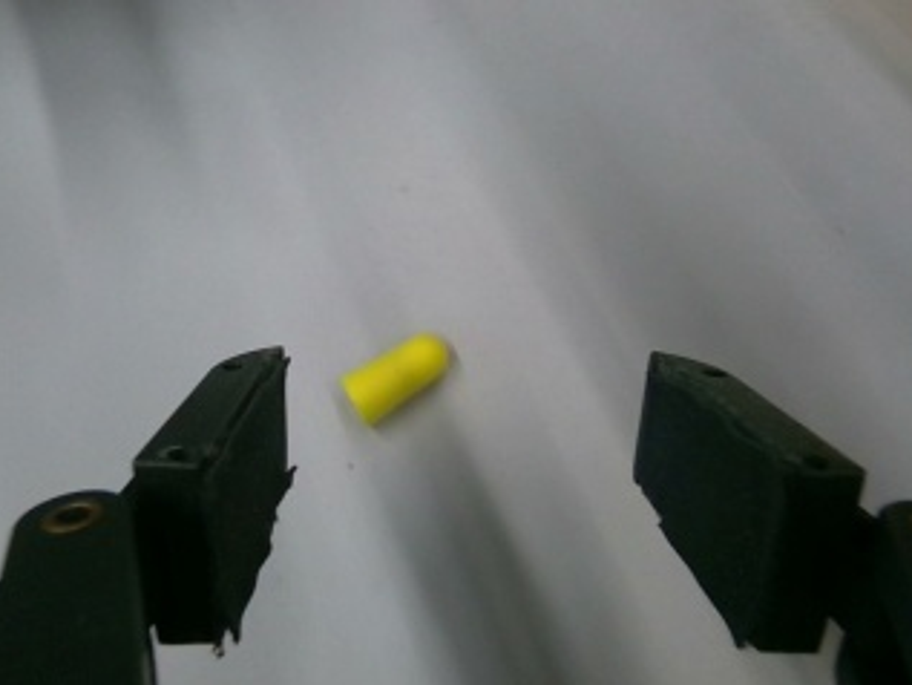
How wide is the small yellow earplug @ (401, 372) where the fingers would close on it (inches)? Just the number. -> 0.4
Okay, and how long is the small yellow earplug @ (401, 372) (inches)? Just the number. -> 1.0
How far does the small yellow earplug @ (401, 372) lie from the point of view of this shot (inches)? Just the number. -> 5.4
